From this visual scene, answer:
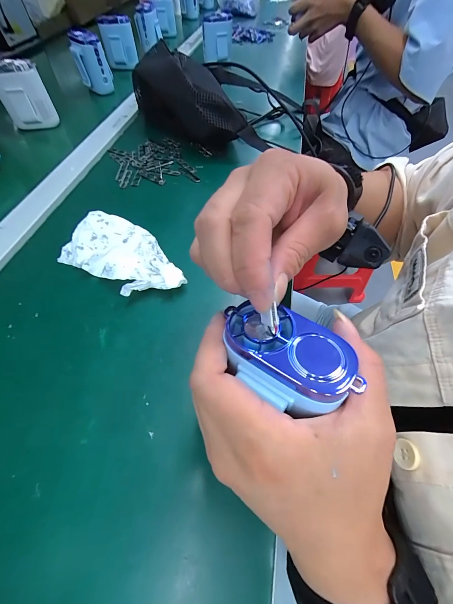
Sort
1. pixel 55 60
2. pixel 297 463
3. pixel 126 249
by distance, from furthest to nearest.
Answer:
pixel 55 60
pixel 126 249
pixel 297 463

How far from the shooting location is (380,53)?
0.54 m

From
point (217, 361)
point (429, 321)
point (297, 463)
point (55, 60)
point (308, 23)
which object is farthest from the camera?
point (55, 60)

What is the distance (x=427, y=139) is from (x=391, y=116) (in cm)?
15.6

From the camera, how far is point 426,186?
240mm

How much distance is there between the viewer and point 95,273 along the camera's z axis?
0.26 metres

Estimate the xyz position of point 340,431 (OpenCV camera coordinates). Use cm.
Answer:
(5.0, 5.7, 11.2)

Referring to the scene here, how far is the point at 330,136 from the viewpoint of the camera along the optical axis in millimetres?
737

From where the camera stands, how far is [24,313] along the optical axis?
240 mm

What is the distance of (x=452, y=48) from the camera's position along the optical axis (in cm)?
45.7

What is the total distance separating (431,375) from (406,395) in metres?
0.02

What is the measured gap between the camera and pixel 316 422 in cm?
11.2

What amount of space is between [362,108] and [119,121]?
2.004 ft

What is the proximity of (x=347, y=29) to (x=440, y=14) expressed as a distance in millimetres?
170

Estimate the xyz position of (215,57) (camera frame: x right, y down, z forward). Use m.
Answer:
(-0.027, -0.597, 0.624)

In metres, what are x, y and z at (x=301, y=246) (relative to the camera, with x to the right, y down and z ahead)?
(0.040, -0.030, 0.136)

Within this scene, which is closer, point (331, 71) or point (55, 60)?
point (55, 60)

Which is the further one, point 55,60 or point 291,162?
point 55,60

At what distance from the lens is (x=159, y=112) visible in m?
0.42

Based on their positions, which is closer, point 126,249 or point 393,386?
point 393,386

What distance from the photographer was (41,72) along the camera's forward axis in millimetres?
758

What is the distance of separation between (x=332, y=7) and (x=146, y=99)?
513mm

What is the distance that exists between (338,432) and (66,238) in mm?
326
